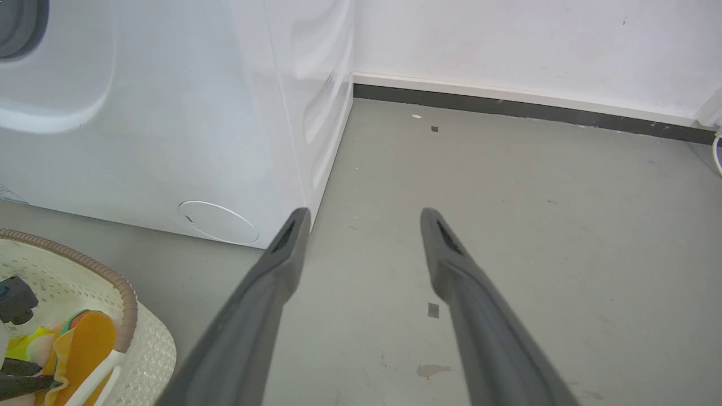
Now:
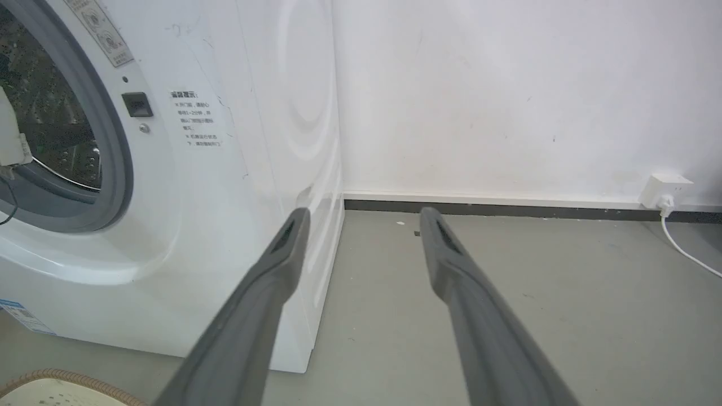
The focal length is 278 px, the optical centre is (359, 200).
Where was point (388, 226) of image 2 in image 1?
[402, 119]
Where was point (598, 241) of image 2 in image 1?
[637, 157]
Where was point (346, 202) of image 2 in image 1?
[356, 86]
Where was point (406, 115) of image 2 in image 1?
out of view
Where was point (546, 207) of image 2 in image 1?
[588, 113]
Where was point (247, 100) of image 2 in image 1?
out of view
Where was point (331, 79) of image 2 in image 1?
out of view
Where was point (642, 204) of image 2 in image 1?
[697, 120]
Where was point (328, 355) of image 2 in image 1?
[326, 242]
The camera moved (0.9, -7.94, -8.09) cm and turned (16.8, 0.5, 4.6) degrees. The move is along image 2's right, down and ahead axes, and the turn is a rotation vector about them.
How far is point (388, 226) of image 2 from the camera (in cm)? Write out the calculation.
Match in image 1: (402, 119)
Lens distortion: small
With the camera's turn undone = (402, 119) rotated by (-16.8, -0.5, -4.6) degrees = (395, 200)
Disparity in y = 200 - 226 = -26 px
Pixels from centre = 200 - 200 = 0 px
Depth = (focal length × move down - pixels from centre × move ahead) / disparity = (278 × (-7.94) - 0 × (-8.09)) / (-26) = (-2207.32 - 0) / (-26) = -2207.32 / (-26) = 84.9 cm
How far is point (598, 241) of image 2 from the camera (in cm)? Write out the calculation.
Match in image 1: (637, 157)
Lens distortion: too large to triangulate
Depth by eye ≈ 74.8 cm
